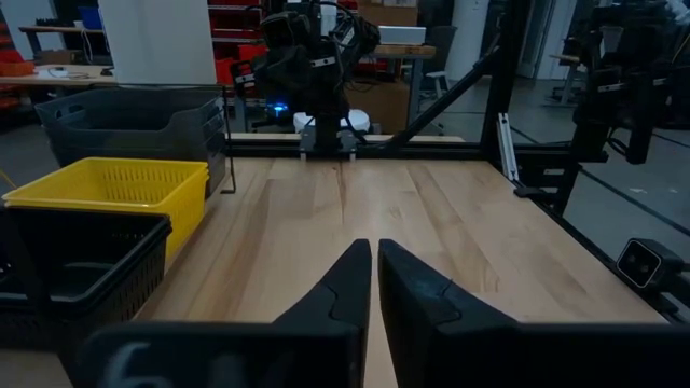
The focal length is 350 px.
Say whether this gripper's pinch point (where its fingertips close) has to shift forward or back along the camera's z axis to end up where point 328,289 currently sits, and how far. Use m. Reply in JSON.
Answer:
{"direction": "back", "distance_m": 0.038}

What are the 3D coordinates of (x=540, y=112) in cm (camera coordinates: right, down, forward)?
(212.4, -93.1, 381.4)

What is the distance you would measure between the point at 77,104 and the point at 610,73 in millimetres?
864

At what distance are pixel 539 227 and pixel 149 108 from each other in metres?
0.616

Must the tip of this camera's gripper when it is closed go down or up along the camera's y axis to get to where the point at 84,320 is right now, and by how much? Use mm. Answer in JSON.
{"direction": "down", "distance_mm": 64}

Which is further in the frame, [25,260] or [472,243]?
[472,243]

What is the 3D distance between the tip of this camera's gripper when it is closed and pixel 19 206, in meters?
0.393

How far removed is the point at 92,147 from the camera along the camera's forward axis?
0.447 metres

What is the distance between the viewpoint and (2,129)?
10.893ft

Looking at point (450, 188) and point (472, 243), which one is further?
point (450, 188)

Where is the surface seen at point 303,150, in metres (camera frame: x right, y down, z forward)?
(-0.098, -0.104, 0.774)

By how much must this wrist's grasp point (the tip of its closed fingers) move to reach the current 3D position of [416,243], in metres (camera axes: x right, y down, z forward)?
(0.090, 0.047, 0.395)

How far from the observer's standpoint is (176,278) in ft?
1.351

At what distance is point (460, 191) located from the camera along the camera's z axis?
0.661 metres

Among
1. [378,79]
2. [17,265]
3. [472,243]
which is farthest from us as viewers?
[378,79]

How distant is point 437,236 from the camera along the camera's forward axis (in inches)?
20.62

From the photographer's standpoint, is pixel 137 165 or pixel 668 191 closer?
pixel 137 165

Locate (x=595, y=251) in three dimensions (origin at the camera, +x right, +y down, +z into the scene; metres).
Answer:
(0.349, 0.077, 0.487)

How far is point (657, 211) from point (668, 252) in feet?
8.153

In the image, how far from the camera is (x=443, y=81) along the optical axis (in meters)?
3.289

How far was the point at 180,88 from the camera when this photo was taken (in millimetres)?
518

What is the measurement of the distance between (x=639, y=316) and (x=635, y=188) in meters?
2.860

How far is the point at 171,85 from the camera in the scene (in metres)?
0.552

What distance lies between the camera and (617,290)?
42.4cm

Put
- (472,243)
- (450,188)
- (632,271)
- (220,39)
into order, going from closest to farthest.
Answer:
1. (632,271)
2. (472,243)
3. (450,188)
4. (220,39)

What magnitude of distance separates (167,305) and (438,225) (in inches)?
15.30

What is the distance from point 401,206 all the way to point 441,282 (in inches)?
20.96
